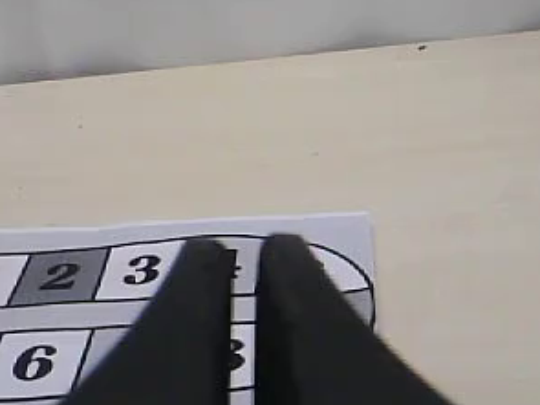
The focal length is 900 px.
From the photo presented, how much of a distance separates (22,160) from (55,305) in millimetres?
170

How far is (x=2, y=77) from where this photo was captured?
2.391ft

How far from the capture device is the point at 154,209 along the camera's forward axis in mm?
548

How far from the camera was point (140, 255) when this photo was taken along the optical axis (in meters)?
0.508

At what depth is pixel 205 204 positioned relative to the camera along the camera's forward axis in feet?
1.803

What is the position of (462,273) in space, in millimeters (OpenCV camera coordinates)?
(98, 35, 478)

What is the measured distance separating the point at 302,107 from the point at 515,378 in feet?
0.940

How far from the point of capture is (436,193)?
1.777 feet

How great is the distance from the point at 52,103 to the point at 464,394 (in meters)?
0.407

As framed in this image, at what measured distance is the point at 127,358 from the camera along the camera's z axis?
0.281 feet

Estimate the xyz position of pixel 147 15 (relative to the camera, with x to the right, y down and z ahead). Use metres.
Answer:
(-0.098, -0.149, 0.709)

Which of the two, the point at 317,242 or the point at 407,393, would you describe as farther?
the point at 317,242

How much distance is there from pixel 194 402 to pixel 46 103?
64.0 cm

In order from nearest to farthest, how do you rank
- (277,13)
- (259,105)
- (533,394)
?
(533,394) < (259,105) < (277,13)

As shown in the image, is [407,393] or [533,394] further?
[533,394]

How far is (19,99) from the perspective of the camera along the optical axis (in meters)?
0.699

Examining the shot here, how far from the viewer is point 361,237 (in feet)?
1.661

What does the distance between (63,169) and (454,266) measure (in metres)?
0.265

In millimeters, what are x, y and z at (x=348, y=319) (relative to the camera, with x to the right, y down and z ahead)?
(8, 12, 95)

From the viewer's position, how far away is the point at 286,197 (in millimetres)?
549

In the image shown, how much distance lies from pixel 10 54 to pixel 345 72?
27.2 cm

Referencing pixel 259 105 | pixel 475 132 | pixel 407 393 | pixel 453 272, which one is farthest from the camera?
pixel 259 105

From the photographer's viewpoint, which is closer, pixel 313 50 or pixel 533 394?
pixel 533 394
